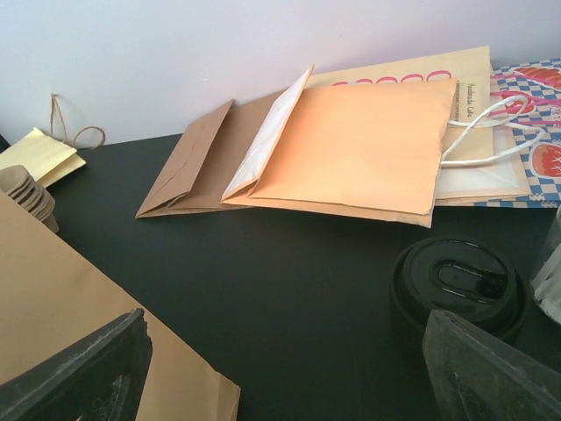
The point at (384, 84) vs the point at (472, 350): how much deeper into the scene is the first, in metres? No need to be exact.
Just about 0.39 metres.

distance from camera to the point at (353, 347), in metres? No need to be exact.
Close to 0.29 metres.

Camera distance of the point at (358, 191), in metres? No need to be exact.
Estimated at 0.36 metres.

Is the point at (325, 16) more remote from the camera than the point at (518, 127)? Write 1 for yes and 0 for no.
1

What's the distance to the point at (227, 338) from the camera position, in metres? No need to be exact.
About 0.32 metres.

